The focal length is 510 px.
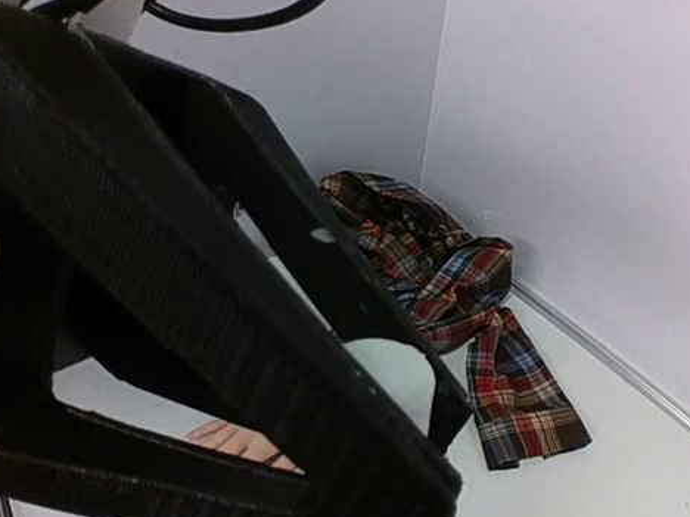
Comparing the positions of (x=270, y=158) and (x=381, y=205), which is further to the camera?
(x=381, y=205)

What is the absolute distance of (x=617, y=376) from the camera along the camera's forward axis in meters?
0.599

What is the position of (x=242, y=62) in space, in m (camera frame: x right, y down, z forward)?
(-0.129, -0.243, 0.592)

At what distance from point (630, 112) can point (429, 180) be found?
40.1 centimetres

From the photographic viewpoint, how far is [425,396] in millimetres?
81

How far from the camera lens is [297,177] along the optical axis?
0.308 ft

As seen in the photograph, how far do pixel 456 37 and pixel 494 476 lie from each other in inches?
24.51

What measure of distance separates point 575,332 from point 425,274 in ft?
0.800

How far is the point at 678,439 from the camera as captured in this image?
1.666 feet

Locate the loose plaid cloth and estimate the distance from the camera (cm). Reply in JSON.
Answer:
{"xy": [476, 311], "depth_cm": 63.2}

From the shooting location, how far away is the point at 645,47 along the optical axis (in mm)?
488

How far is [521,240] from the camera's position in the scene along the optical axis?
743mm

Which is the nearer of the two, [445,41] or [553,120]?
[553,120]

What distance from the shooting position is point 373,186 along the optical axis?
0.715 metres

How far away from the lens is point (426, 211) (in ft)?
2.379

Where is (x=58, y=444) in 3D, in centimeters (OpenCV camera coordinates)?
(-3.8, 2.4, 5.7)

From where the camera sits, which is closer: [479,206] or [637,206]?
[637,206]

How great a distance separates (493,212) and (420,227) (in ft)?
0.464
